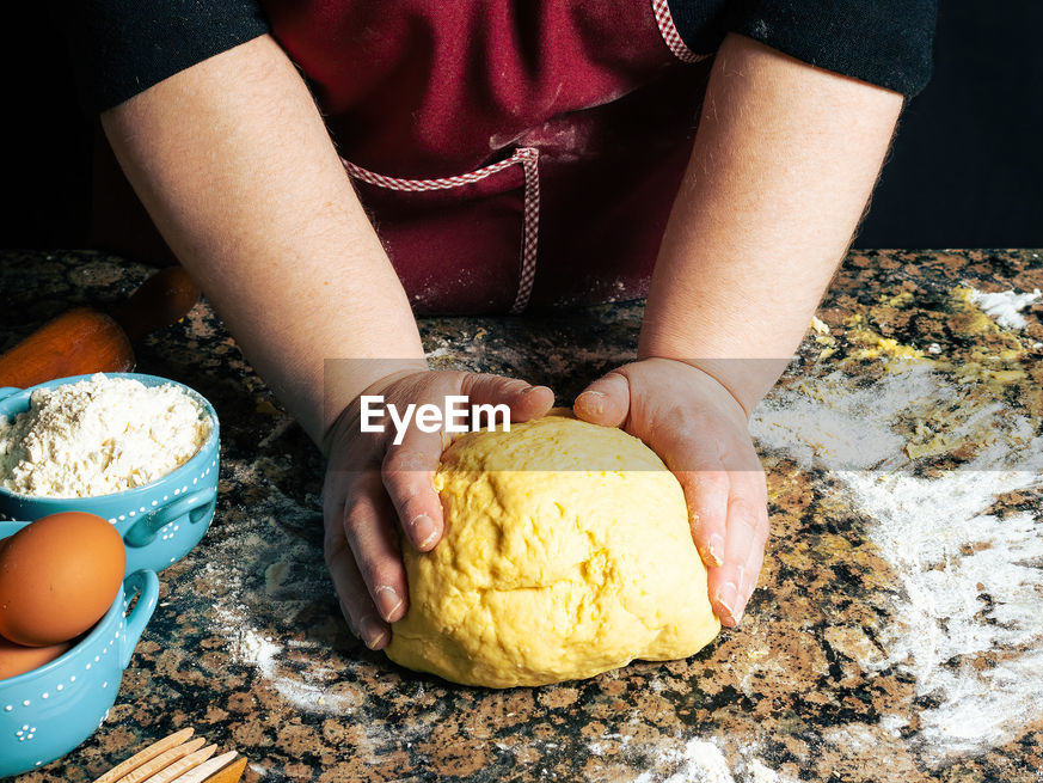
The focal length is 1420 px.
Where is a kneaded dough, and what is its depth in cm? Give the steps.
Position in the image: (552, 562)
Opposite edges: (396, 623), (687, 521)
Span in the image = sqrt((687 - 396)^2 + (623 - 521)^2) = 308 px
Actual span ≈ 13.6 cm
Distance from the camera = focal length * actual span / span in the image = 1420 * 13.6 / 308 = 62.7 cm
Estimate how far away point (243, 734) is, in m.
0.60
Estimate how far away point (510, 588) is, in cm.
62.2
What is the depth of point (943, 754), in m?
0.61
